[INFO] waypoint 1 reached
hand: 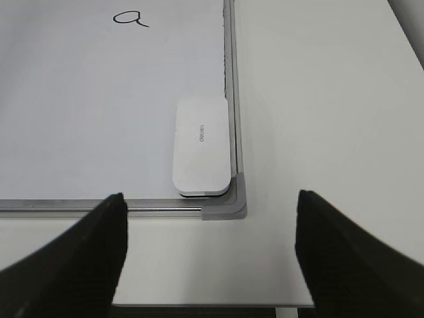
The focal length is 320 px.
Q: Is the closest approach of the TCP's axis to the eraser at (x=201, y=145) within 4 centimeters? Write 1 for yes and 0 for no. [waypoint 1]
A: 0
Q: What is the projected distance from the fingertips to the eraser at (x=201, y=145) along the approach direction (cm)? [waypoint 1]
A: 21.7 centimeters.
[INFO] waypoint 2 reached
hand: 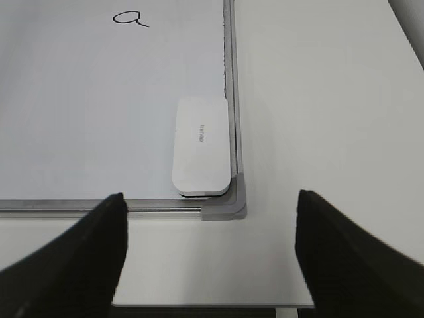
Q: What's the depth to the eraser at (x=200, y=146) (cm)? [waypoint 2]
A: 34.6 centimeters.
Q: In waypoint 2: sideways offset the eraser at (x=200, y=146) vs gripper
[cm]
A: Left: 0.7 centimeters.
